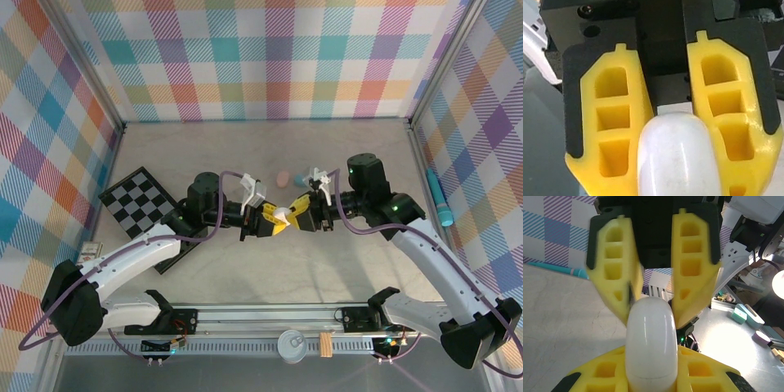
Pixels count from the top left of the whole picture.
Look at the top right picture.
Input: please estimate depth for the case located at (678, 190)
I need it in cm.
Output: 8.3 cm
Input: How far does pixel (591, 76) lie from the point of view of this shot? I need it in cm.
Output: 11.9 cm
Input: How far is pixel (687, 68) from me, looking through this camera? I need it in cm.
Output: 15.5 cm
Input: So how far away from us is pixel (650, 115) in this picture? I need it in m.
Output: 0.127 m
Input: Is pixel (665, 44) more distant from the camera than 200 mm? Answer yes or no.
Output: No
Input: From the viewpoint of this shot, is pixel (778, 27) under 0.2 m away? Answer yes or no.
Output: Yes
